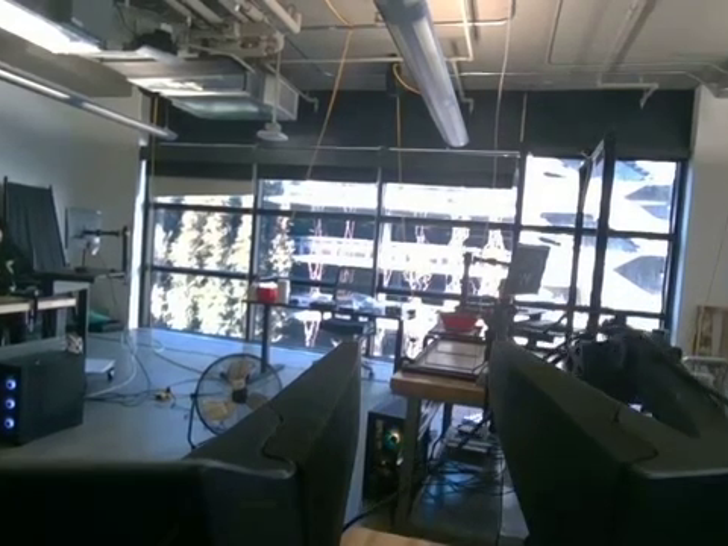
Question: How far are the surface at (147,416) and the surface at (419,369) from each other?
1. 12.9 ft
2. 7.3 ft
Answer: 2

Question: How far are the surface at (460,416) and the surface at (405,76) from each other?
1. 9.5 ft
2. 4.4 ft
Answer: 1

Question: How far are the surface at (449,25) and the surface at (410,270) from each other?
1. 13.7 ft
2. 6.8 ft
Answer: 2

